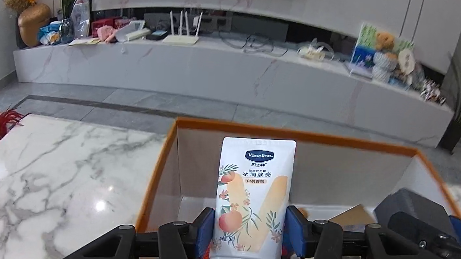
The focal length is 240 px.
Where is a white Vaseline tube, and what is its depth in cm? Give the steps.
Position in the image: (254, 197)
Edge pixels: (215, 205), (285, 212)
Size in pixels = sqrt((285 - 215)^2 + (212 - 205)^2) = 70 px
Actual size: about 4.1 cm
Distance = focal length * actual size / size in pixels = 240 * 4.1 / 70 = 14.1 cm
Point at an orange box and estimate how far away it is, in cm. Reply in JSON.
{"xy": [316, 137], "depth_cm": 24.5}
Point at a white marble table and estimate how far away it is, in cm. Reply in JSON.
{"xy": [54, 181], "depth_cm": 27.3}
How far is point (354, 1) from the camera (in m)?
1.133
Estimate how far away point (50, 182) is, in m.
0.269
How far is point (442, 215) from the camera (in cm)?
13.1
